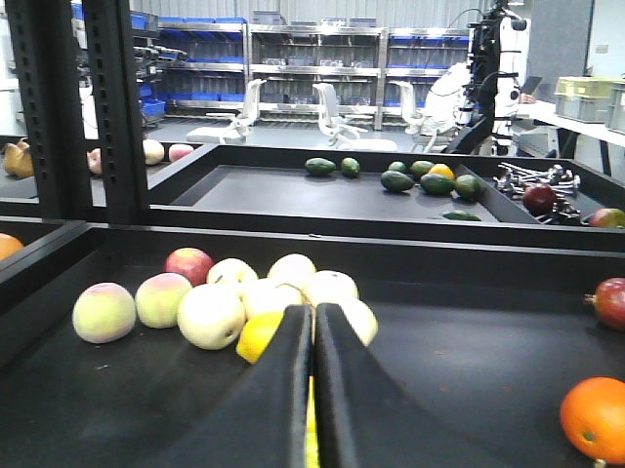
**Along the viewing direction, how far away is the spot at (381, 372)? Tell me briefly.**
The spot at (381, 372) is at a depth of 0.085m.

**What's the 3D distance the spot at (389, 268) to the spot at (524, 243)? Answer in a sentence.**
The segment joining the spot at (389, 268) and the spot at (524, 243) has a length of 0.282m.

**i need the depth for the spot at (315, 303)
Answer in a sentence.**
In this image, the depth of the spot at (315, 303) is roughly 0.656m.

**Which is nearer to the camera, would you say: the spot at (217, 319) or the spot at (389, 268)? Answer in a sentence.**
In the comparison between the spot at (217, 319) and the spot at (389, 268), the closer to the camera is the spot at (217, 319).

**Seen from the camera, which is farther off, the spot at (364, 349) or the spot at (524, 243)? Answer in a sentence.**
Of the spot at (364, 349) and the spot at (524, 243), the one sitting further away is the spot at (524, 243).

